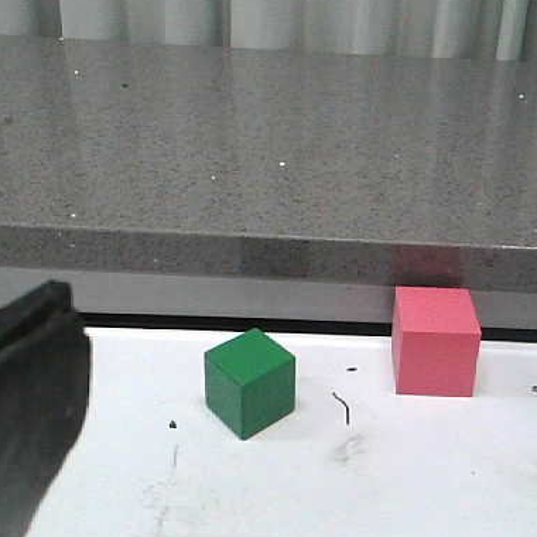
(1) From this photo, how wide is the pink cube @ (437, 335)?
1. 112mm
2. 40mm
3. 24mm
4. 67mm
Solution: 4.
(2) Estimate the camera's range to the green cube @ (248, 370).
1. 819mm
2. 1401mm
3. 479mm
Solution: 3.
(3) How wide should I open the fingers to get around the green cube @ (248, 370)?
1. 153mm
2. 71mm
Solution: 2.
